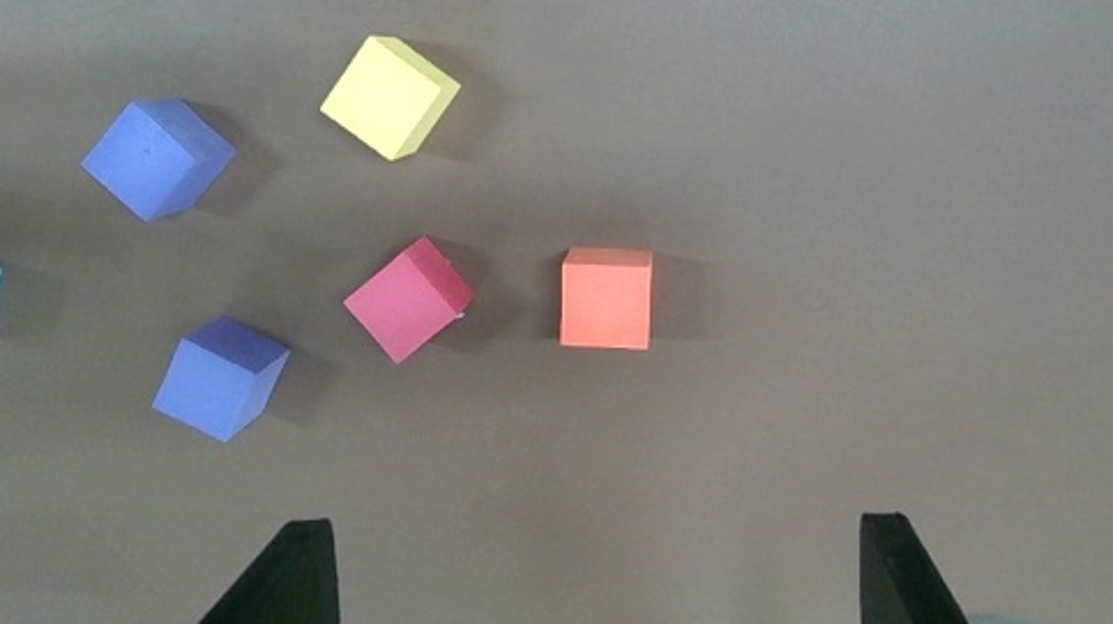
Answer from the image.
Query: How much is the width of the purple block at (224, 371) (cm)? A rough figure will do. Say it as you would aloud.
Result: Seven centimetres.
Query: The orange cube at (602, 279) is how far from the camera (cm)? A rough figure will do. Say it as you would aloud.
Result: Sixty-two centimetres.
